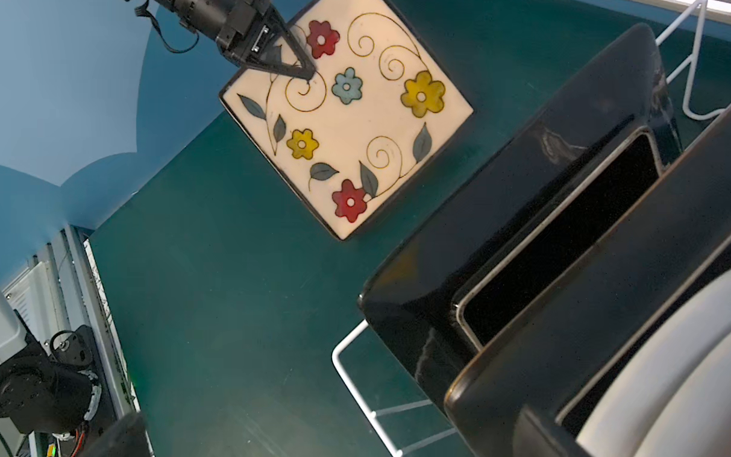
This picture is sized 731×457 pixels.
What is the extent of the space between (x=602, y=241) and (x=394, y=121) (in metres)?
0.300

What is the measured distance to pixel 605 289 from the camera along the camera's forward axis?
0.188 m

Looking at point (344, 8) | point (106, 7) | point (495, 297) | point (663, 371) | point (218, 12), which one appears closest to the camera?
point (663, 371)

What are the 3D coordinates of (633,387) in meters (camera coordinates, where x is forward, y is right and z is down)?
(0.188, 0.110, 0.061)

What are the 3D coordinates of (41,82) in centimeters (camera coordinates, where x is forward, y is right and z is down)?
(52.7, -47.1, -19.9)

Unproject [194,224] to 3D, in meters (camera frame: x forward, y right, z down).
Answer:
(0.571, -0.252, -0.008)

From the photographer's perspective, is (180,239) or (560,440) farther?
(180,239)

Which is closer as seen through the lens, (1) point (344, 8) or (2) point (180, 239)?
(1) point (344, 8)

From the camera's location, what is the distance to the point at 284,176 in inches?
17.52

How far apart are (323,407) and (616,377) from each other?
0.280 meters

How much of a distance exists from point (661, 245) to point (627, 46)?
0.104 meters

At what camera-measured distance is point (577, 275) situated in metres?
0.187

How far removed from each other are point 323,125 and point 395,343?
11.12 inches

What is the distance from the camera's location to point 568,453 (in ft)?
0.261

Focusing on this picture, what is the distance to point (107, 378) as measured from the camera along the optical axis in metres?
0.489

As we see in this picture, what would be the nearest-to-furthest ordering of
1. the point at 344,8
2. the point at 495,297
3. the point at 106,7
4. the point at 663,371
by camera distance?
the point at 663,371, the point at 495,297, the point at 344,8, the point at 106,7

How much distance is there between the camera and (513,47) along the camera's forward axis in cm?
52.8

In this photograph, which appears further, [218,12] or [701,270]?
[218,12]

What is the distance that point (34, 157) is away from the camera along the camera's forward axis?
572mm

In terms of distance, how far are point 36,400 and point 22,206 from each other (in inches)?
13.83

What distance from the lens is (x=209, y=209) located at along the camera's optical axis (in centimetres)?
57.4

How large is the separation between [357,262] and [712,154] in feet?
1.057

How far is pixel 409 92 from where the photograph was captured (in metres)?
0.455
